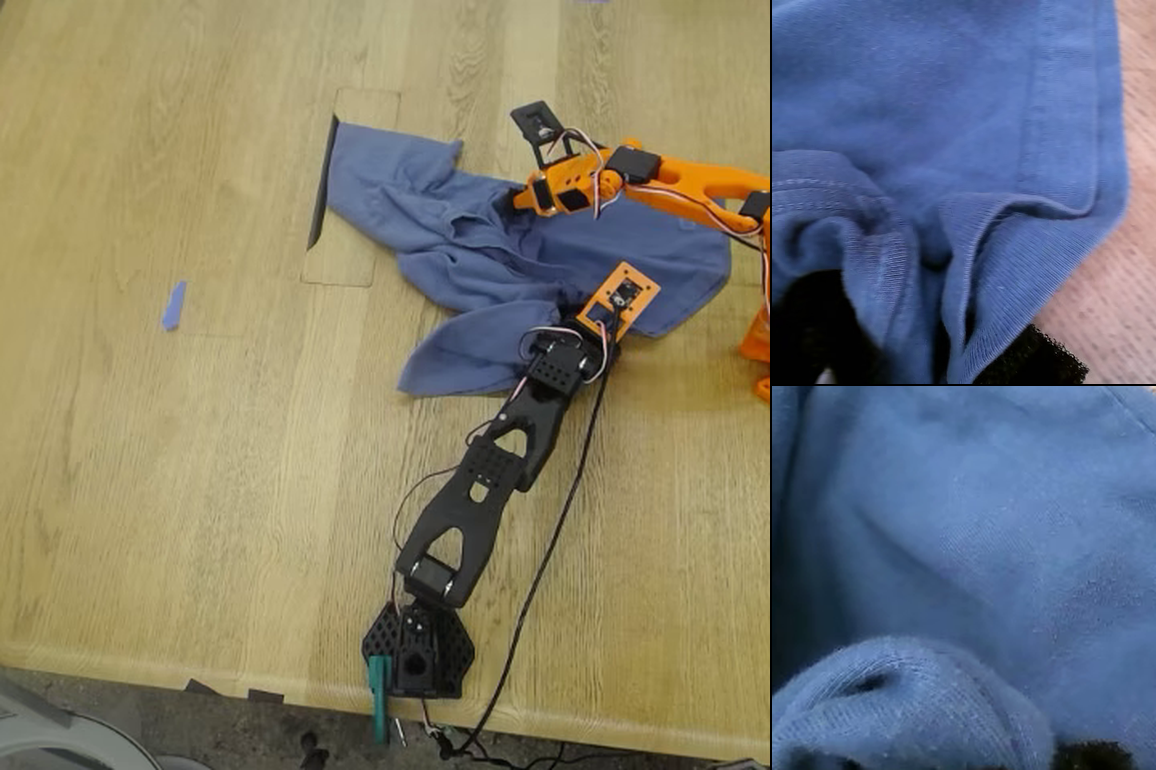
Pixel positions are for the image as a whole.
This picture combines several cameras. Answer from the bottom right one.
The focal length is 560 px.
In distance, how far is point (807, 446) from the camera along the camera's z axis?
0.15 meters

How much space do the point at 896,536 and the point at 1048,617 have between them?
44 millimetres

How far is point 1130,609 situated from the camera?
4.70 inches

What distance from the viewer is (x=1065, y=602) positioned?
12.0 centimetres

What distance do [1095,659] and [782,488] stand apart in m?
0.09

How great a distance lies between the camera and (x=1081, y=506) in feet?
0.42

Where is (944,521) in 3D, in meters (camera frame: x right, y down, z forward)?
(-0.005, -0.013, 0.134)

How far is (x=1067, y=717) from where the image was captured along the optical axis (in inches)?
4.46

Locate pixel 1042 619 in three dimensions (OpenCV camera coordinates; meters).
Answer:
(0.017, 0.009, 0.121)

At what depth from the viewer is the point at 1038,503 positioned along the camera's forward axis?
12.9 centimetres

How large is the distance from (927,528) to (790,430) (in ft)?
0.15

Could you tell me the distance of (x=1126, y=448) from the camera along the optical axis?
0.13 metres

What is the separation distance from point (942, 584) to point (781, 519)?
0.05m

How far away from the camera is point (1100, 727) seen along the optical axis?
0.359 feet

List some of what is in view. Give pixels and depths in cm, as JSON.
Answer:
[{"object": "T-shirt", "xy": [1013, 513], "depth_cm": 12.9}]
